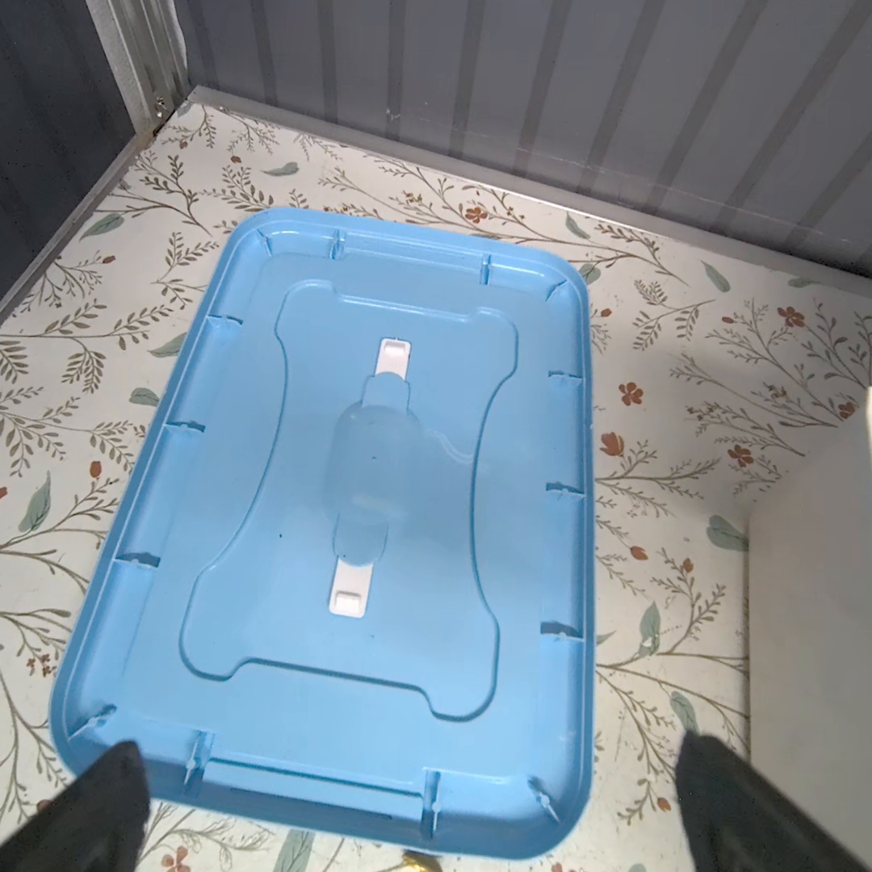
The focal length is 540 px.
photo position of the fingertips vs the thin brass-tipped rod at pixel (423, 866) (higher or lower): Higher.
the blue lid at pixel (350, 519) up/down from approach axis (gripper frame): Down by 73 mm.
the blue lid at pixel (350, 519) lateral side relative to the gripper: Left.
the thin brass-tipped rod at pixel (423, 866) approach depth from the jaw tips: 73 mm.
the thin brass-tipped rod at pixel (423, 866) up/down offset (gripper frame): Down by 162 mm.
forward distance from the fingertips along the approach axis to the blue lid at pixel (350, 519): 192 mm.
